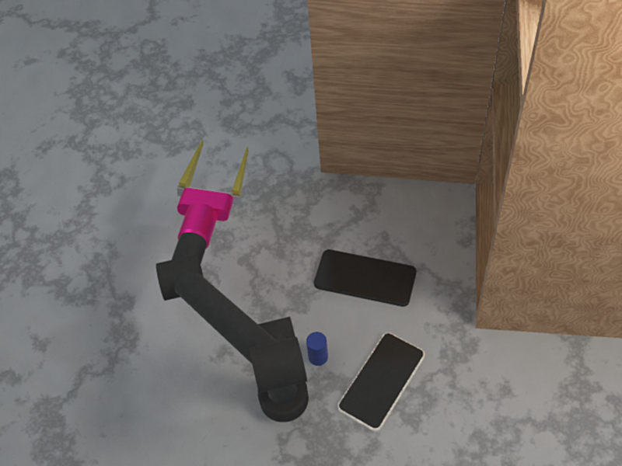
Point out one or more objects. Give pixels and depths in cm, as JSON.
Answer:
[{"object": "phone", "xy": [365, 277], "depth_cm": 137.4}]

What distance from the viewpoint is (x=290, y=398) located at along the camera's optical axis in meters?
1.223

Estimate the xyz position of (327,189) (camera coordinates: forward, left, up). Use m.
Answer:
(1.489, -0.029, 0.075)

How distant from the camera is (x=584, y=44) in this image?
82.6 cm

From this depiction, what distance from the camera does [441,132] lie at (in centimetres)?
137.6

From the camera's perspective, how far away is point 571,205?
103.8 cm

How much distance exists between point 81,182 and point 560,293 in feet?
2.790

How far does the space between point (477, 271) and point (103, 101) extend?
2.592 feet

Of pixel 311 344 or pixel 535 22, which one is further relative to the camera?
pixel 311 344

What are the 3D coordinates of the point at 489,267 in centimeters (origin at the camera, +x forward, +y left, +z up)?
(117.3, -24.6, -4.8)

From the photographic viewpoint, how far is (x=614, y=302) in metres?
1.214

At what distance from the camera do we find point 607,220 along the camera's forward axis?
3.462 ft

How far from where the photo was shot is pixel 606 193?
101.3 centimetres

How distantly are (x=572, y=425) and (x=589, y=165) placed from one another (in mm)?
437

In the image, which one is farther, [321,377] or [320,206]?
[320,206]

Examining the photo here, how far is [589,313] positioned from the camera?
4.088 feet

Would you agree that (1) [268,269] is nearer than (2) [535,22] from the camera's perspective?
No

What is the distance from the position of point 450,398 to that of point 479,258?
24.3 centimetres
